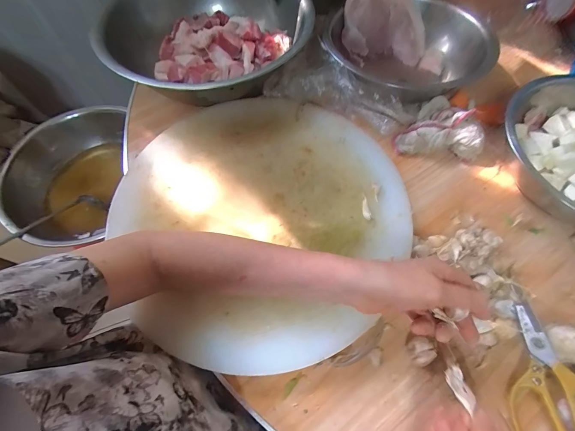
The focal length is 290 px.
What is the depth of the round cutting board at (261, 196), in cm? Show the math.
Edge pixels: (106, 236), (412, 236)
True size ≈ 43.6 cm
Size in pixels = 412 - 106 = 306 px
Distance from the camera = focal length · true size / size in pixels = 290 · 43.6 / 306 = 41.3 cm
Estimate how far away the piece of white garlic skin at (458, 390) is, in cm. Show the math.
Edge pixels: (447, 368), (473, 415)
True size ≈ 5.0 cm
Size in pixels = √((473 - 447)² + (415 - 368)²) = 54 px
Distance from the camera = focal length · true size / size in pixels = 290 · 5.0 / 54 = 26.9 cm
